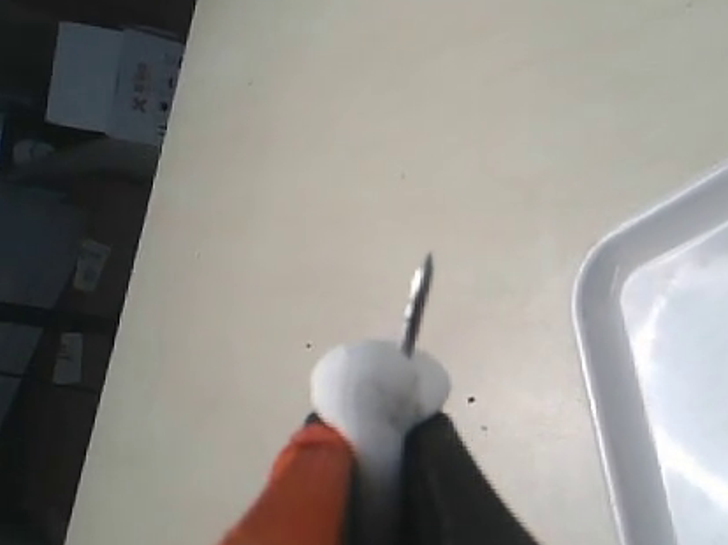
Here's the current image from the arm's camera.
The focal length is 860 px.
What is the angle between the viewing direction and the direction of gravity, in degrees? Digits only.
59

